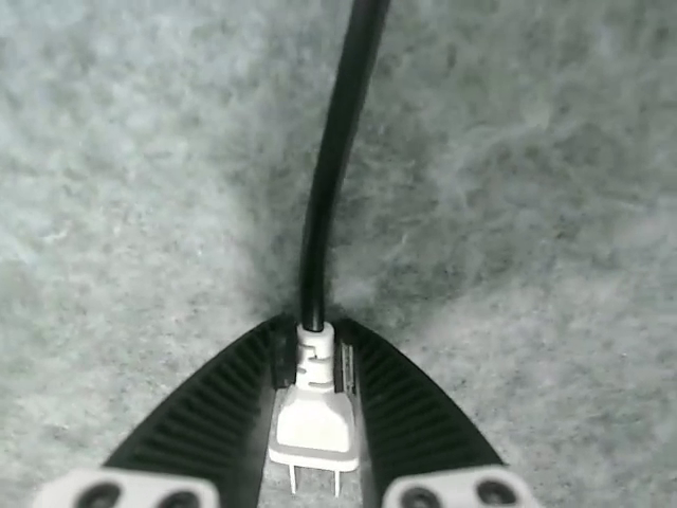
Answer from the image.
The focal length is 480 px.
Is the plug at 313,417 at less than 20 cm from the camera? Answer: Yep.
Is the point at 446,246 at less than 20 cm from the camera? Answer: Yep.
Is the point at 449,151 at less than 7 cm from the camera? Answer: Nope.
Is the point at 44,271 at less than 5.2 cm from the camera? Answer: Nope.
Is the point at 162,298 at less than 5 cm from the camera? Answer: Nope.
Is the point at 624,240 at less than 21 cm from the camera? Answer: Yep.
